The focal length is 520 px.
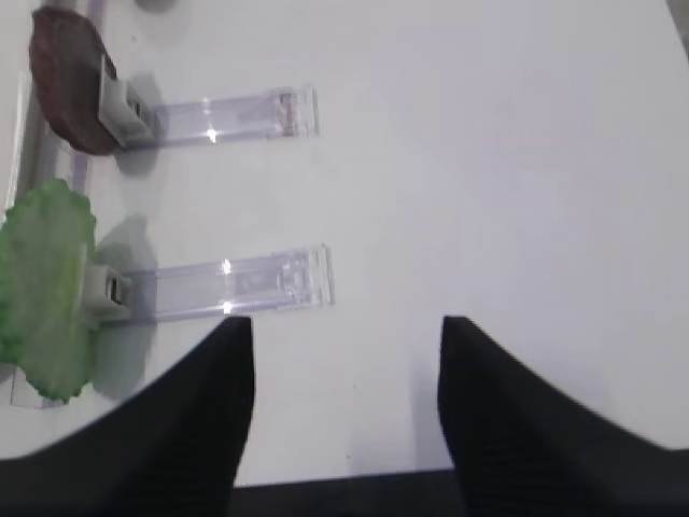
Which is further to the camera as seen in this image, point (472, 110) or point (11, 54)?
point (11, 54)

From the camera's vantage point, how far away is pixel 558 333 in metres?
0.32

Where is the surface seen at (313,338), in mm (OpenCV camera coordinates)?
(-21, 60, 325)

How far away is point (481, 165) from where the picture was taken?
36.0cm

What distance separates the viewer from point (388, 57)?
396mm

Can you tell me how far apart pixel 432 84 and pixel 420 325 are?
0.586 ft

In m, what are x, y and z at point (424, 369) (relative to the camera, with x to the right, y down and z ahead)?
(0.046, 0.077, 0.315)

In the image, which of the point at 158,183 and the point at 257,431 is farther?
the point at 158,183

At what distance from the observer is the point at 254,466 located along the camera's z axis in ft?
0.99

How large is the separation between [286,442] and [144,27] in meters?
0.33

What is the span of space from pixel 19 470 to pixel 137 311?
0.29 metres

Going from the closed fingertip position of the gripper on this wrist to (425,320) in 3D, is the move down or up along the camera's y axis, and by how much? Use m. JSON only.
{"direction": "down", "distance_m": 0.024}

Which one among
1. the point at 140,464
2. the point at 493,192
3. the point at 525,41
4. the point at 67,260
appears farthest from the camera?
the point at 525,41

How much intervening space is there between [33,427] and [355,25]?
0.35 m

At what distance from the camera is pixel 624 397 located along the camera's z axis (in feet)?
1.00

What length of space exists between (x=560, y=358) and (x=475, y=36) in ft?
0.79

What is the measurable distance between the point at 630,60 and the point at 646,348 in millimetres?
207

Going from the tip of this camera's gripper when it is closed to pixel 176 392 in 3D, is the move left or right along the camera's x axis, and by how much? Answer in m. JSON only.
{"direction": "left", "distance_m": 0.027}

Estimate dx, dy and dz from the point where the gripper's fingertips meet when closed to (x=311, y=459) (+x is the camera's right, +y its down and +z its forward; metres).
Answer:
(-0.020, 0.099, 0.179)

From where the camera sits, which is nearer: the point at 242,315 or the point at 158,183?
the point at 242,315

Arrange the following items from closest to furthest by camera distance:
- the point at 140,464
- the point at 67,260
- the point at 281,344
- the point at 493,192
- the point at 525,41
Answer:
the point at 140,464, the point at 67,260, the point at 281,344, the point at 493,192, the point at 525,41

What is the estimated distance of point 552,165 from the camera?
1.173 ft

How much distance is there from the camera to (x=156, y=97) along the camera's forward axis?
396mm

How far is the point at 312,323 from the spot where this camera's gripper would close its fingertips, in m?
0.21

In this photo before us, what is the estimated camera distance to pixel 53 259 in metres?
0.28

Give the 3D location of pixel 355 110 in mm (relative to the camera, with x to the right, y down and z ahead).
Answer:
(6, -95, 382)

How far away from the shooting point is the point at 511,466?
0.251 feet
